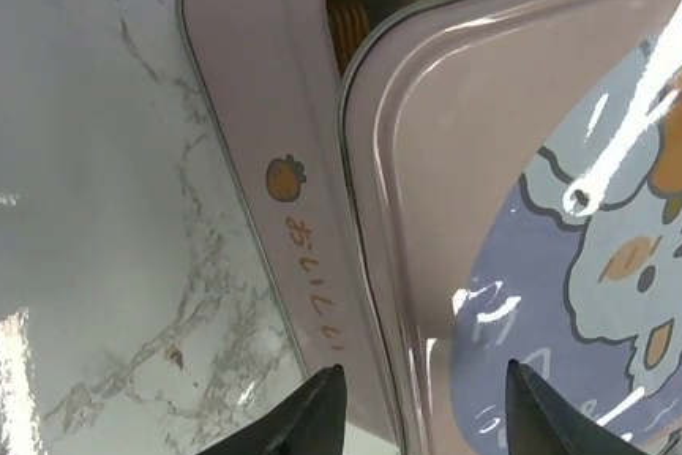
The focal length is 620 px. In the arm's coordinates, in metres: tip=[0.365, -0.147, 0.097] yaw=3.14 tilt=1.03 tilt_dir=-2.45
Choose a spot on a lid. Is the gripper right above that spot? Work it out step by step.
Lid: pixel (603, 149)
Spot straight below the gripper: (414, 377)
Error right in the image ~ 0.032 m
Error up in the image ~ 0.054 m
Image right, in the arm's axes = (cos(yaw), sin(yaw)) = (cos(3.14), sin(3.14)) = (-1.000, 0.002)
Image up, in the arm's axes = (-sin(yaw), cos(yaw)) = (-0.002, -1.000)
Move = error right * image right + error up * image up = 0.032 * (-1.000, 0.002) + 0.054 * (-0.002, -1.000) = (-0.032, -0.054) m
Target = tip + move = (0.365, -0.147) + (-0.032, -0.054) = (0.333, -0.201) m
Length of the move = sqrt((-0.032)**2 + (-0.054)**2) = 0.063 m
Lined up (within 0.02 m)? 0.063 >= 0.02, so no
